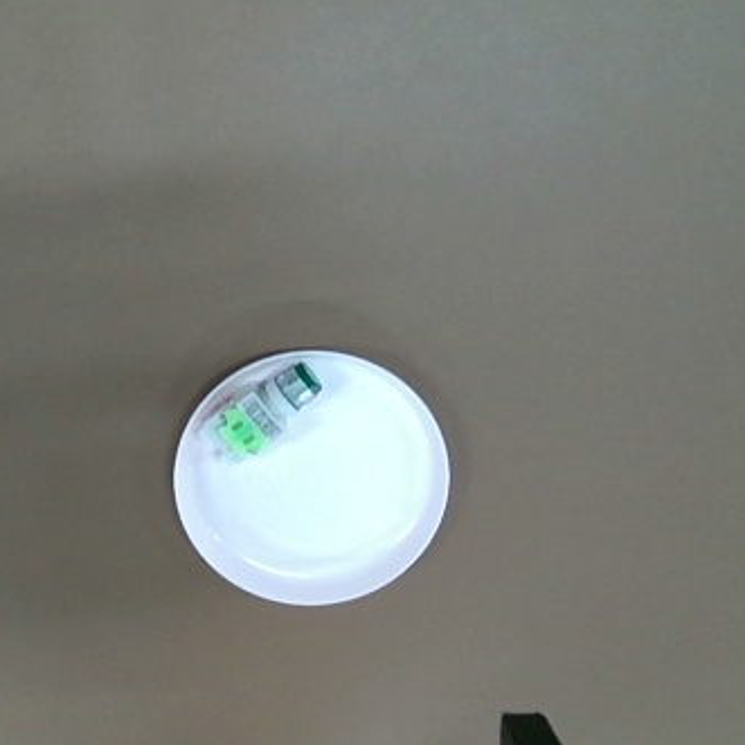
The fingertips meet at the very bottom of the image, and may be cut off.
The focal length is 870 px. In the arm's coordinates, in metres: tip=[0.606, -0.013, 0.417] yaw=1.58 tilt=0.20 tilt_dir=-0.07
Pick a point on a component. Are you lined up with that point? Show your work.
Component: at (259, 415)
Going straight down, the gripper lands at: (287, 308)
Offset right in the image ≈ -0.018 m
Offset up in the image ≈ -0.064 m
Image right, in the arm's axes = (cos(yaw), sin(yaw)) = (cos(1.58), sin(1.58)) = (-0.009, 1.000)
Image up, in the arm's axes = (-sin(yaw), cos(yaw)) = (-1.000, -0.009)
Move = offset right × image right + offset up × image up = -0.018 × (-0.009, 1.000) + (-0.064) × (-1.000, -0.009) = (0.064, -0.017) m
Goal = tip + move = (0.606, -0.013) + (0.064, -0.017) = (0.670, -0.030) m
Distance to move = √(0.064² + (-0.017)²) = 0.066 m
Lined up (within 0.02 m)? 0.066 ≥ 0.02, so no
